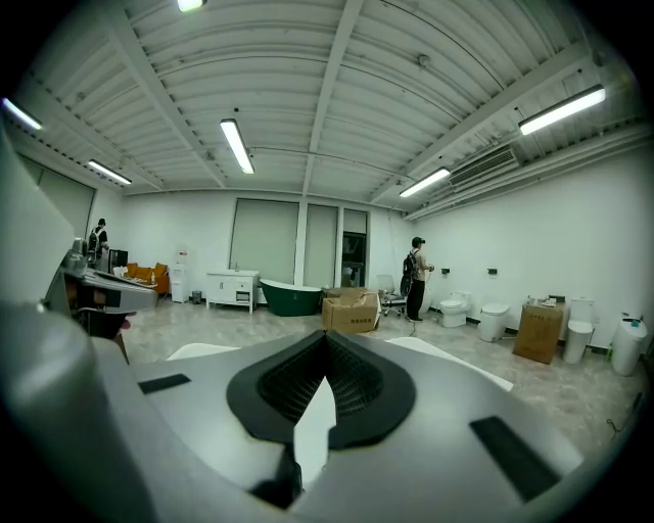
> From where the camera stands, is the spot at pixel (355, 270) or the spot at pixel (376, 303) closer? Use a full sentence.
Looking at the spot at pixel (355, 270) and the spot at pixel (376, 303), the camera sits closer to the spot at pixel (376, 303).
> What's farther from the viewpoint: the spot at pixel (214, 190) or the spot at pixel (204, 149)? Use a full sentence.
In this photo, of the spot at pixel (214, 190) and the spot at pixel (204, 149), the more distant one is the spot at pixel (214, 190).
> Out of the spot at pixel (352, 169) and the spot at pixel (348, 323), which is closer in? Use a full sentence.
Between the spot at pixel (352, 169) and the spot at pixel (348, 323), the one closer to the camera is the spot at pixel (348, 323).
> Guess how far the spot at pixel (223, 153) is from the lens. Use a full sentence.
Along the camera's viewing axis, the spot at pixel (223, 153) is 202cm out.
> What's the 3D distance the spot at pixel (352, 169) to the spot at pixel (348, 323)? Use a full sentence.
The Euclidean distance from the spot at pixel (352, 169) to the spot at pixel (348, 323) measures 265cm.
